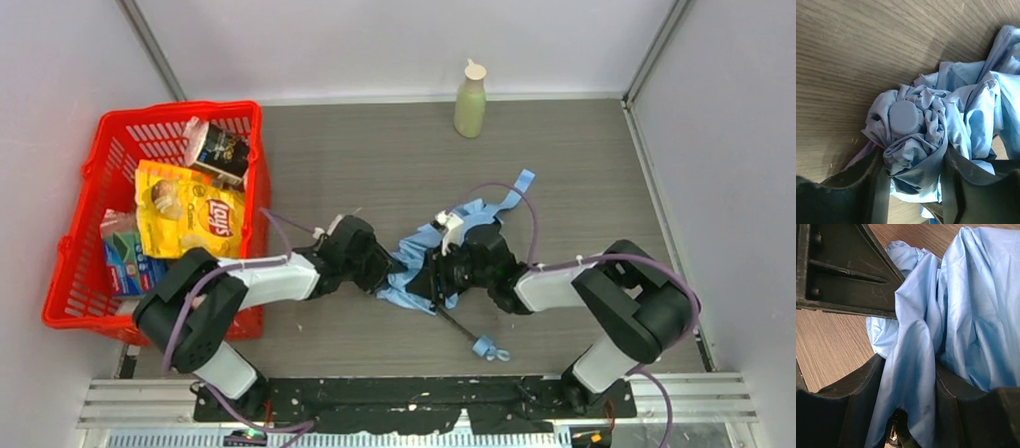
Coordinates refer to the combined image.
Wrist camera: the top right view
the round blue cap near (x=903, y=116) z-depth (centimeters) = 11
